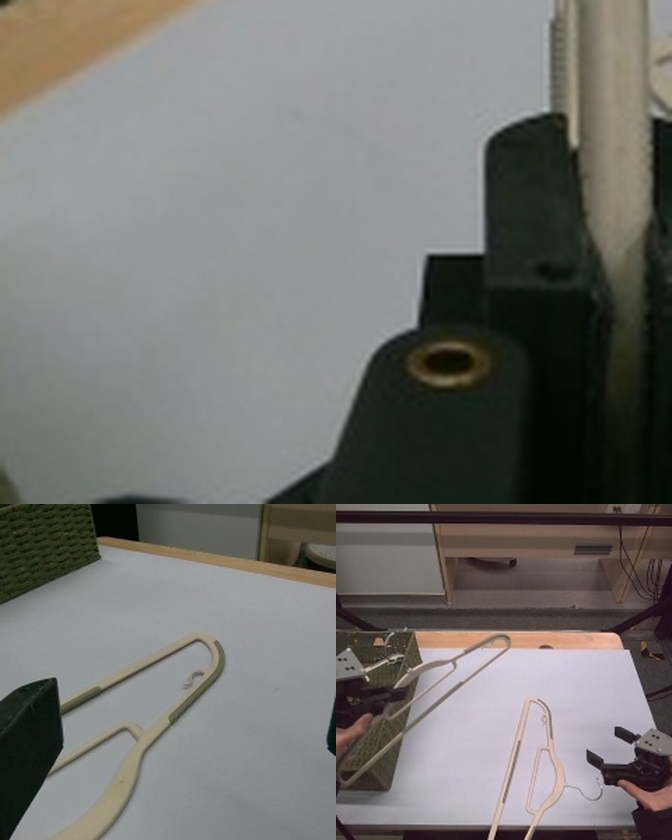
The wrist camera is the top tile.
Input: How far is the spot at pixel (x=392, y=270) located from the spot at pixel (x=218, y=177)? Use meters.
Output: 0.09 meters
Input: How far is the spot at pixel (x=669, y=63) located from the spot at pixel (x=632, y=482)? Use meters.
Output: 0.40 meters
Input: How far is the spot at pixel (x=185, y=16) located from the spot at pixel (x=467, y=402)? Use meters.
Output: 0.46 meters
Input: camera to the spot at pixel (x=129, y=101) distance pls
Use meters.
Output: 0.48 meters
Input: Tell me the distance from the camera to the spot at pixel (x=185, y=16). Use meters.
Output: 0.51 meters
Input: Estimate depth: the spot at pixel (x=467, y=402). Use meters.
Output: 0.07 meters
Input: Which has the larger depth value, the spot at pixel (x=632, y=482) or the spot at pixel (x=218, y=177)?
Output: the spot at pixel (x=218, y=177)
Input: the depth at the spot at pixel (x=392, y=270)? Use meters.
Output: 0.40 meters
